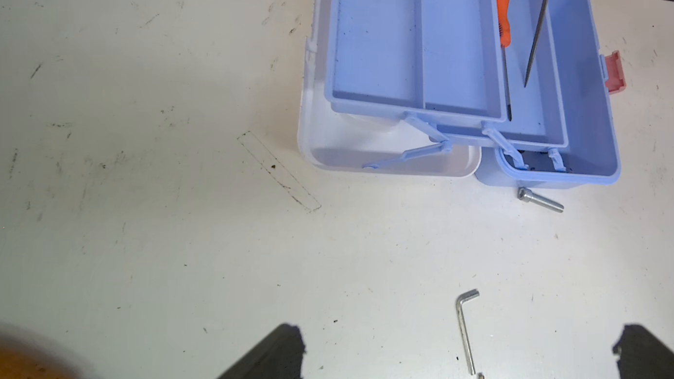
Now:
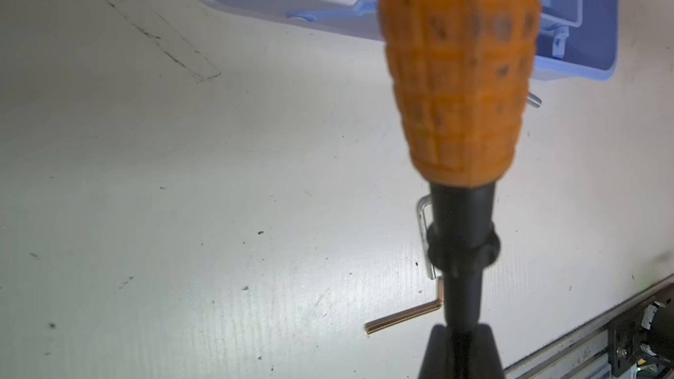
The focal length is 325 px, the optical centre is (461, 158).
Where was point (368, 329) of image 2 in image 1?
out of view
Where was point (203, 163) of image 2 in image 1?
[304, 267]
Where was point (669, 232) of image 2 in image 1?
out of view
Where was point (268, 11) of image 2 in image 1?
[352, 164]
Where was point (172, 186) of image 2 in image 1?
[285, 284]
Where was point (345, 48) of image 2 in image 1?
[399, 182]
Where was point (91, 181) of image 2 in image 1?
[242, 280]
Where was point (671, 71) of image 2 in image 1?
out of view
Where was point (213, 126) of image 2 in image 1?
[313, 241]
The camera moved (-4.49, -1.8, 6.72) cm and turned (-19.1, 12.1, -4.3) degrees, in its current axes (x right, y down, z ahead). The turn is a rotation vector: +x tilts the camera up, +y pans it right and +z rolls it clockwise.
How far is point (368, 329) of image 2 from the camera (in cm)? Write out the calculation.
In image 1: out of view, so can't triangulate
Depth ~ 24.7 cm
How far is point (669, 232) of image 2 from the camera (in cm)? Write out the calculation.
In image 1: out of view, so can't triangulate
Depth ~ 52.5 cm
